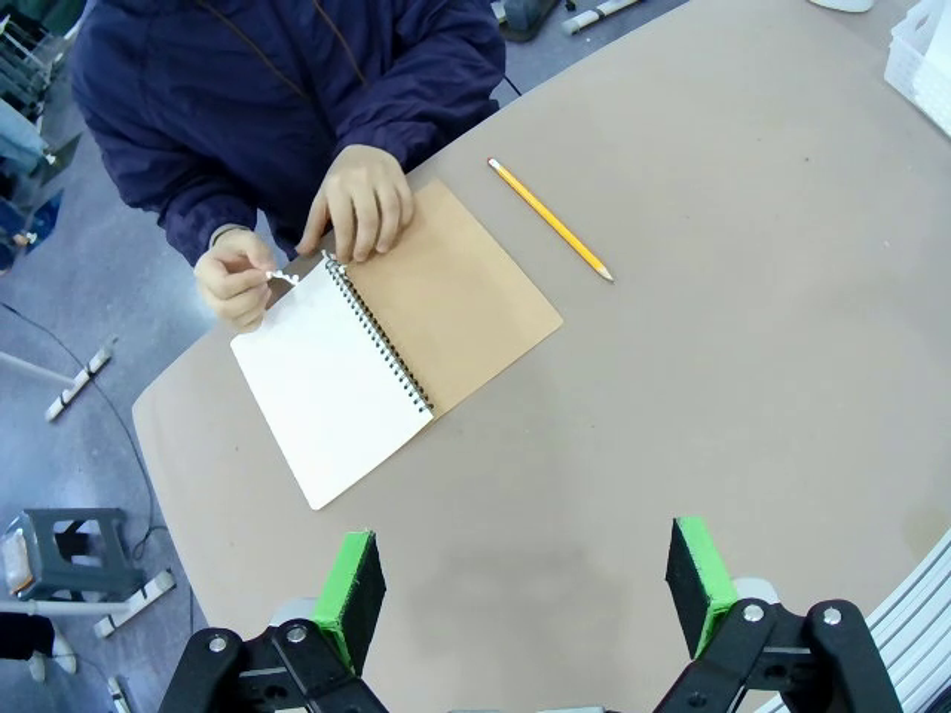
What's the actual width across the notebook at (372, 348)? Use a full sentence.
Side to side, the width of the notebook at (372, 348) is about 27.9 centimeters.
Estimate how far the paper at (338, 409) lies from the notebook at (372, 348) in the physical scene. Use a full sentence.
The segment joining the notebook at (372, 348) and the paper at (338, 409) has a length of 6.4 centimeters.
